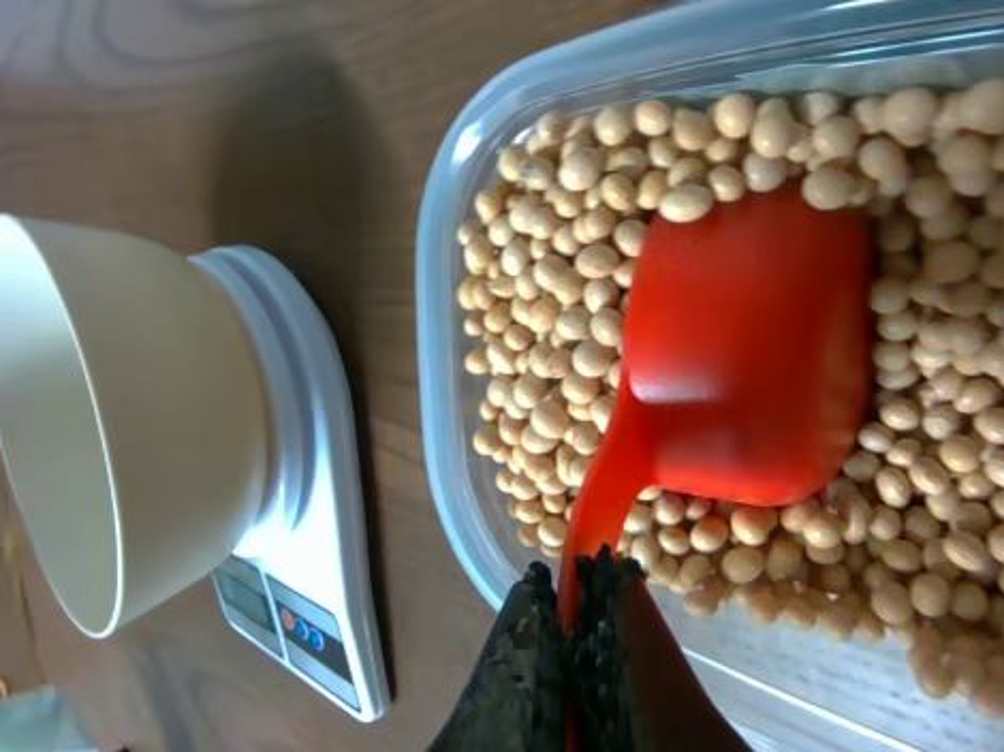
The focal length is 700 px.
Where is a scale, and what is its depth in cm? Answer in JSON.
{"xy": [291, 580], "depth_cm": 33.0}
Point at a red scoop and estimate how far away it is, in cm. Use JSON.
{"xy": [742, 398], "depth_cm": 10.7}
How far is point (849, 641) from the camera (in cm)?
12.0
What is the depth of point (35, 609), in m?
0.901
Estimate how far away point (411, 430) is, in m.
0.281
